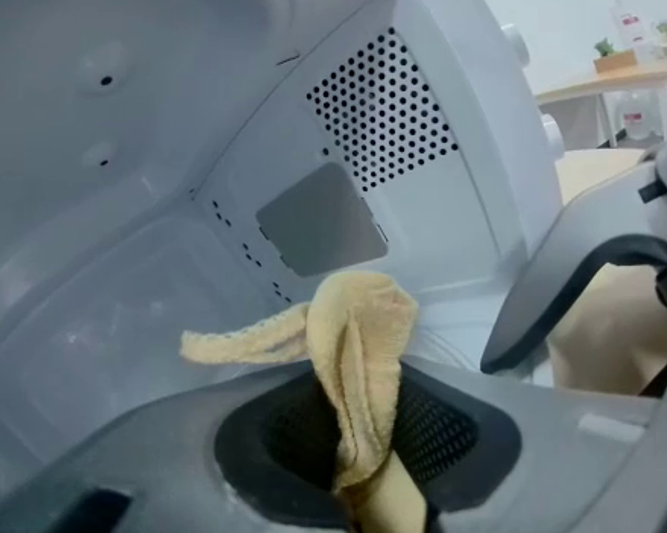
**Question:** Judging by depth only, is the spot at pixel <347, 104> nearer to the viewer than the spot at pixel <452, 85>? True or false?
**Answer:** False

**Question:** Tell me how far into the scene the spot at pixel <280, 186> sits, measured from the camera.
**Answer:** 15.6 cm, roughly.

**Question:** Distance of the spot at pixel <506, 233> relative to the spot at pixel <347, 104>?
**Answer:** roughly 10.8 cm

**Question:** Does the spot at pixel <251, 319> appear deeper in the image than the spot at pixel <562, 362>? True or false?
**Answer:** True

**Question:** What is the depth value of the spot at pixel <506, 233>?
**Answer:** 9.9 cm or so.

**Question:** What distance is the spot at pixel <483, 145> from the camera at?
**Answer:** Looks like 8.1 cm.

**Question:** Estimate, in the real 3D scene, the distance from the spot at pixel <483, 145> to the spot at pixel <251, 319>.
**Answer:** ~26.9 cm

